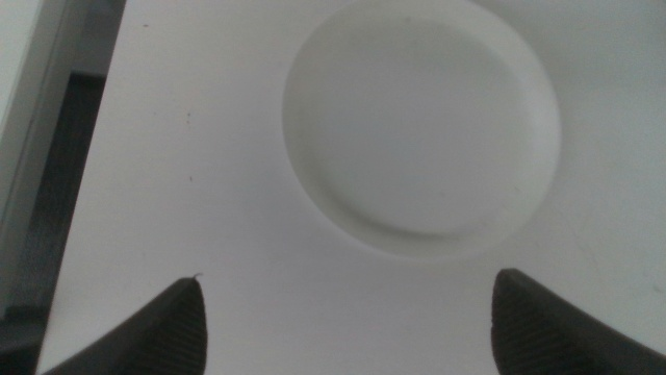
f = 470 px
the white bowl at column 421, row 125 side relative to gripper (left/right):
right
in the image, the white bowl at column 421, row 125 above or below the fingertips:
above
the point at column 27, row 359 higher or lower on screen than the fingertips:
lower
